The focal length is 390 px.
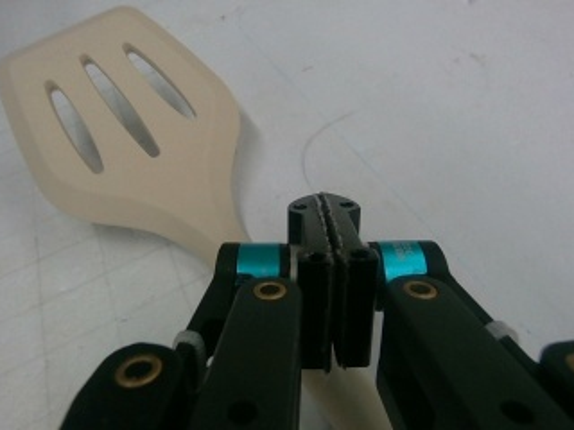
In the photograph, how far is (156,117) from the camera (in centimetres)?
14.3

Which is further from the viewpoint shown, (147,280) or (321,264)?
(147,280)

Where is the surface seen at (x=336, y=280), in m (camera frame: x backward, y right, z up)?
(-0.074, 0.009, -0.012)

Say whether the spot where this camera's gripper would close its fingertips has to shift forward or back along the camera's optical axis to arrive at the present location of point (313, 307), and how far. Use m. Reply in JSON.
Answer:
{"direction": "back", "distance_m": 0.039}

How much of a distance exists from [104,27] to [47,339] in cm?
12.4

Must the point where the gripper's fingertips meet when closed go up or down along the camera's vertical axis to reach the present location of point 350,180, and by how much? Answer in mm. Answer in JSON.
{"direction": "up", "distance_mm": 21}

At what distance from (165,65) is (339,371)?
0.13 m

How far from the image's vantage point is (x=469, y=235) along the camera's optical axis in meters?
0.12

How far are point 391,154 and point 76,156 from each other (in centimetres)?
11.6

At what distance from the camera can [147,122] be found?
14.2cm

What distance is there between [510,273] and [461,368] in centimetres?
7.7

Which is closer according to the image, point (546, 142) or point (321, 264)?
point (321, 264)

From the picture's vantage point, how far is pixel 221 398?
0.05 m

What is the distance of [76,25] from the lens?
0.16 metres

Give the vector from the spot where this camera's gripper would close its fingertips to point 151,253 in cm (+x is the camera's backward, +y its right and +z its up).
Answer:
(-2.6, -5.5, -0.5)

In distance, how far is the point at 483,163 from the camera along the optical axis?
141mm

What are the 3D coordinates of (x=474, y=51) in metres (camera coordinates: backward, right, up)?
(-0.184, 0.088, 0.077)

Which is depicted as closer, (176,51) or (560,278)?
(560,278)

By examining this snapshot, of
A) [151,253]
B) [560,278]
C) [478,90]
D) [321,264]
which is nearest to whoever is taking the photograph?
[321,264]

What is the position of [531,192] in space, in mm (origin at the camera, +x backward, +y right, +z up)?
(-131, 82, 7)

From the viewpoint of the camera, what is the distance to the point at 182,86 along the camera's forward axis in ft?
0.49

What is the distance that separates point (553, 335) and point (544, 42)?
5.70 inches

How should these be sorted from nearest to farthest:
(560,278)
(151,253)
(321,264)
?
1. (321,264)
2. (560,278)
3. (151,253)

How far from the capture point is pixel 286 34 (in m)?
0.22

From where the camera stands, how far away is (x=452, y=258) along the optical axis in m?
0.12

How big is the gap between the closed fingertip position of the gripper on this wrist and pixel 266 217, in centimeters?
3.2
